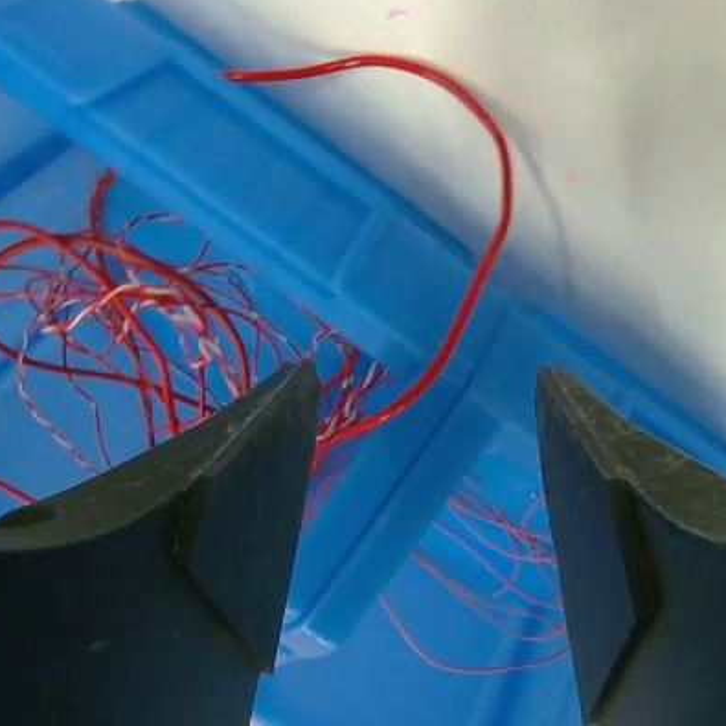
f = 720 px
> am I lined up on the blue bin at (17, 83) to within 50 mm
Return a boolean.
False
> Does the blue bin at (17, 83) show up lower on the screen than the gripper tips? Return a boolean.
False.
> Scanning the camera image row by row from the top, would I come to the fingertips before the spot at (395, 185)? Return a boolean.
False.
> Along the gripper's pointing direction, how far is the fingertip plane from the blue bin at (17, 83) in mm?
62 mm.
